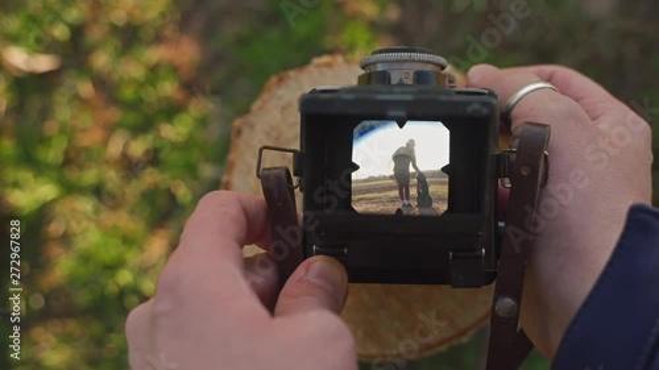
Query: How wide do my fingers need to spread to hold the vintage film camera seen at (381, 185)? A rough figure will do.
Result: About 8 cm
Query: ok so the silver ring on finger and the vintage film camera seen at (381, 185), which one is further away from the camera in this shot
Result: The silver ring on finger
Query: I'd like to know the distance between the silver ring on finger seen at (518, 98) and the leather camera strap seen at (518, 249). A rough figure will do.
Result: About 7 cm
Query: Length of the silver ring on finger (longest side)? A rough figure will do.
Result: About 2 cm
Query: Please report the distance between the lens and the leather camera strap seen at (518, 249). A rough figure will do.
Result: About 37 cm
